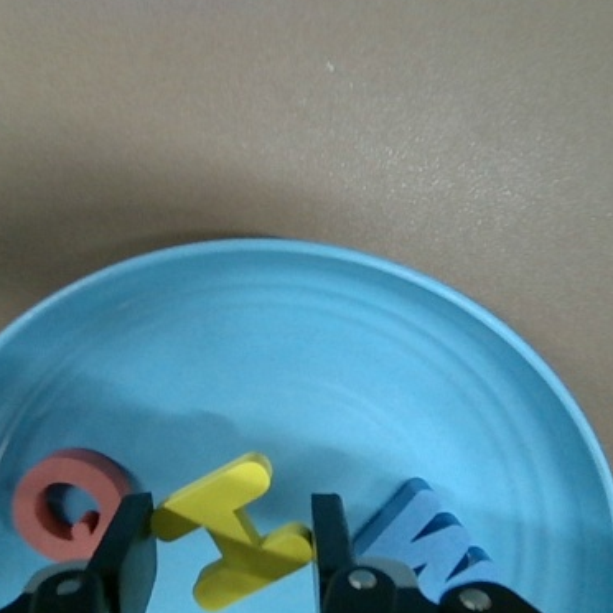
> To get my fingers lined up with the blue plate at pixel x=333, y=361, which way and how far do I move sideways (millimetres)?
Right 28mm
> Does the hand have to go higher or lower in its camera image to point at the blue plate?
Up
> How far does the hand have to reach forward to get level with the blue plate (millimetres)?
Approx. 20mm
